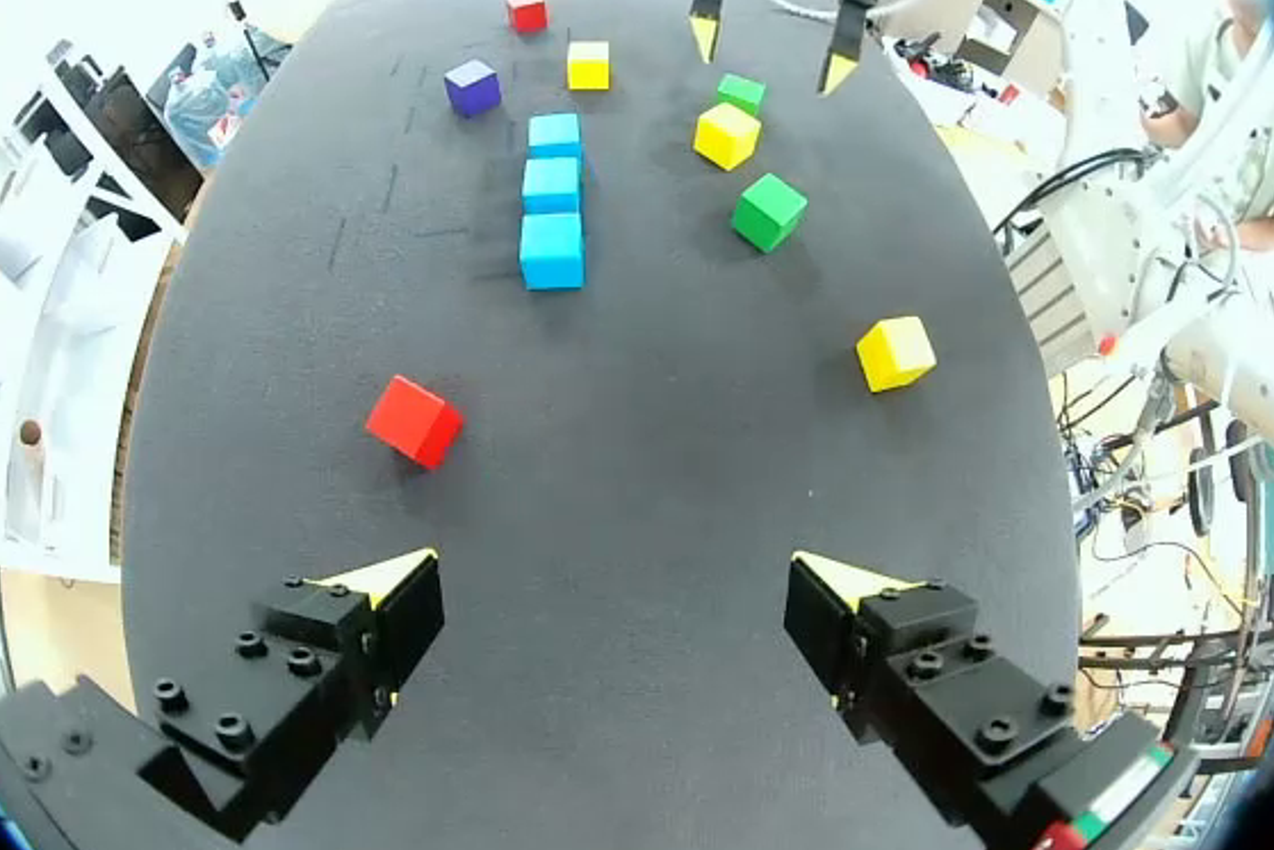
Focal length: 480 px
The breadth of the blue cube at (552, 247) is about 0.031 metres.
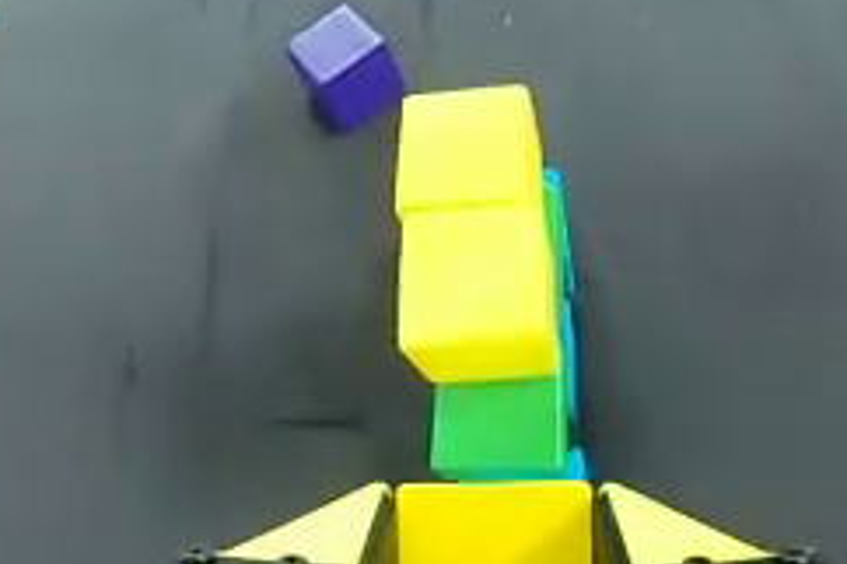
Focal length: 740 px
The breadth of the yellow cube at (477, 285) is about 0.031 metres.
